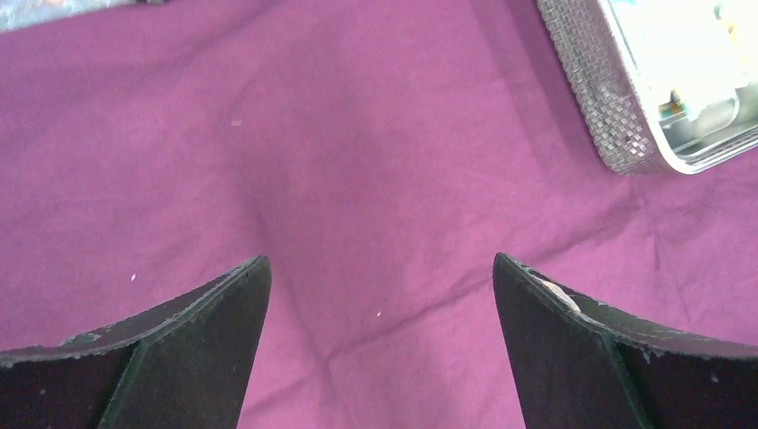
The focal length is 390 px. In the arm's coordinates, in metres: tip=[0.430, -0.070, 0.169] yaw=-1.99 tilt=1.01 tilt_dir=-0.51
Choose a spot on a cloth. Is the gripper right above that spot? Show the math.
Cloth: at (341, 136)
Spot straight below the gripper: (352, 262)
Error right in the image ~ -0.010 m
Error up in the image ~ 0.098 m
Image right, in the arm's axes = (cos(yaw), sin(yaw)) = (cos(-1.99), sin(-1.99)) = (-0.407, -0.913)
Image up, in the arm's axes = (-sin(yaw), cos(yaw)) = (0.913, -0.407)
Move = error right * image right + error up * image up = -0.010 * (-0.407, -0.913) + 0.098 * (0.913, -0.407) = (0.094, -0.031) m
New position = tip + move = (0.430, -0.070) + (0.094, -0.031) = (0.524, -0.101) m
Distance to move = sqrt(0.094**2 + (-0.031)**2) = 0.099 m
Lined up (within 0.02 m)? 0.099 >= 0.02, so no
